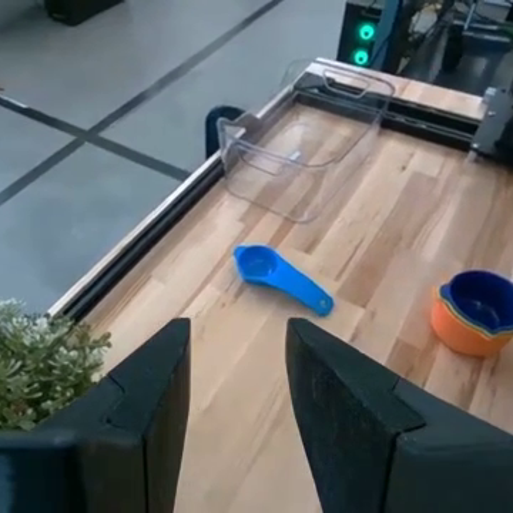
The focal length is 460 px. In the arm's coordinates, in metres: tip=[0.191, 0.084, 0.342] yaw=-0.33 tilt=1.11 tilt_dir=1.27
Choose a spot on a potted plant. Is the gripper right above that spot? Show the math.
Potted plant: at (4, 365)
Spot straight below the gripper: below the image
Error right in the image ~ -0.126 m
Error up in the image ~ 0.072 m
Image right, in the arm's axes = (cos(yaw), sin(yaw)) = (cos(-0.33), sin(-0.33)) = (0.946, -0.324)
Image up, in the arm's axes = (-sin(yaw), cos(yaw)) = (0.324, 0.946)
Move = error right * image right + error up * image up = -0.126 * (0.946, -0.324) + 0.072 * (0.324, 0.946) = (-0.096, 0.109) m
New position = tip + move = (0.191, 0.084) + (-0.096, 0.109) = (0.095, 0.193) m
Length of the move = sqrt((-0.096)**2 + 0.109**2) = 0.145 m
Lined up (within 0.02 m)? 0.145 >= 0.02, so no
